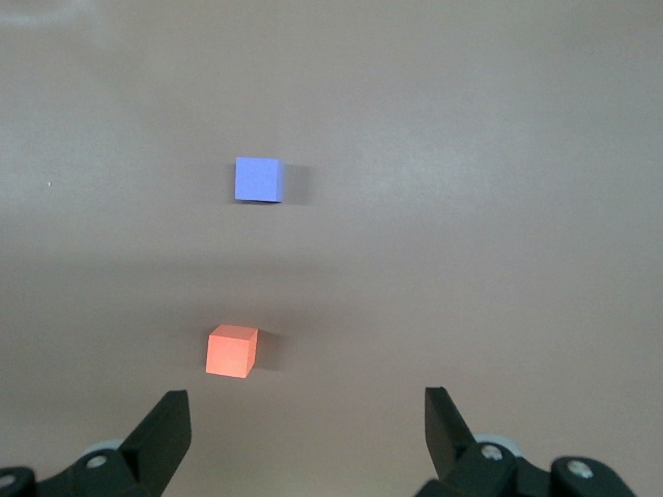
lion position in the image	Not in view.
the spot at <579, 309> observed depth	636 millimetres.
purple block position in the image	<256, 180>
distance between the spot at <46, 217> and the spot at <484, 480>	765 millimetres.
